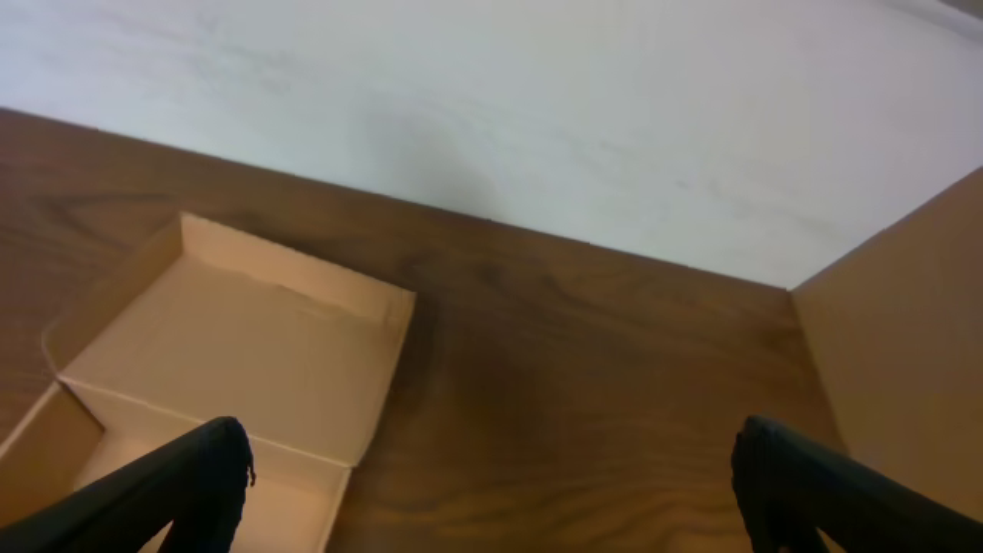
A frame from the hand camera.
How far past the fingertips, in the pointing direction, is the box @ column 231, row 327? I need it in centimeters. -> 25.0 cm
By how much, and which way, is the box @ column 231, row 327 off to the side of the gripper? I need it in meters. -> 0.195 m left
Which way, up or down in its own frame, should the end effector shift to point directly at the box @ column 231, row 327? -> down
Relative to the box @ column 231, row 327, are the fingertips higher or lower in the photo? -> lower
